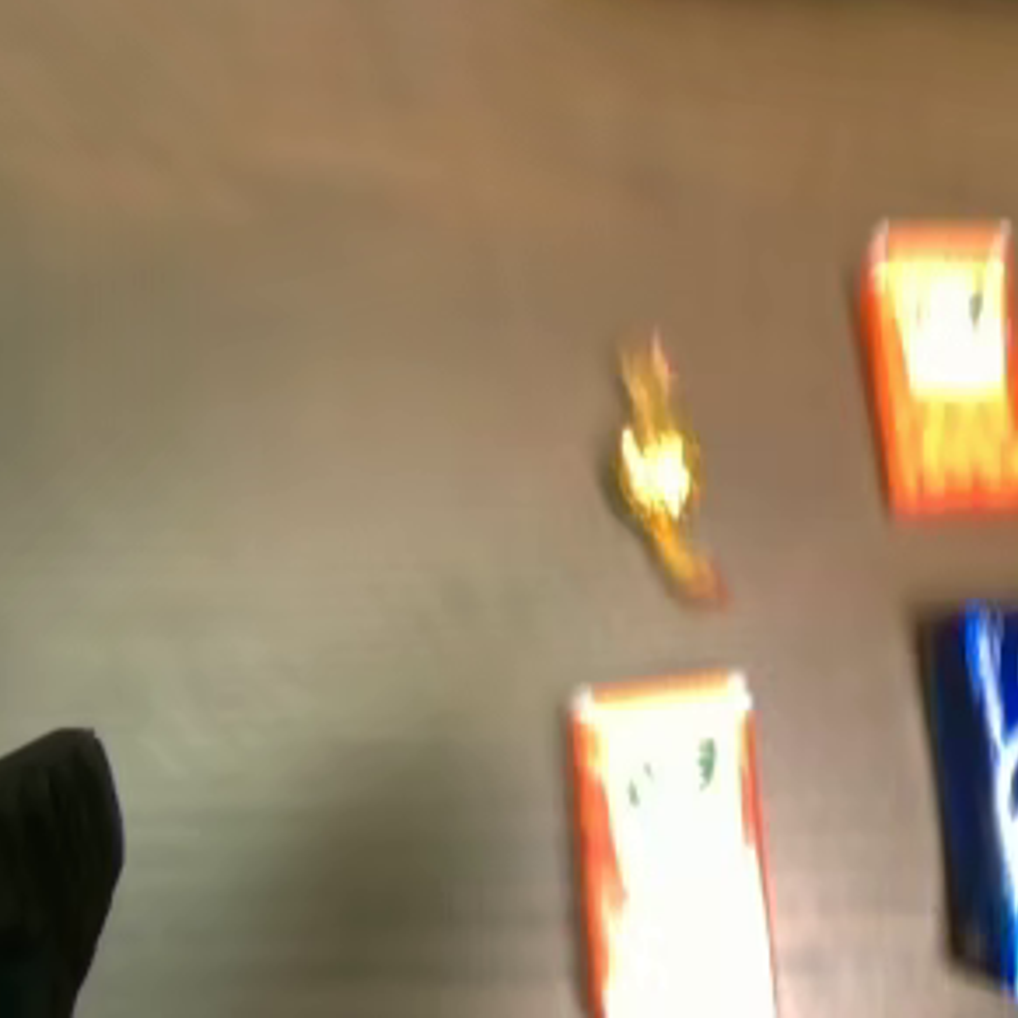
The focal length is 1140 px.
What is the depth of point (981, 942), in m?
0.24
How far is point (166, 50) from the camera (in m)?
0.28
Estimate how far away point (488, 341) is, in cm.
26.8
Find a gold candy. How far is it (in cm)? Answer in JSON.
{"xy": [659, 481], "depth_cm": 26.2}
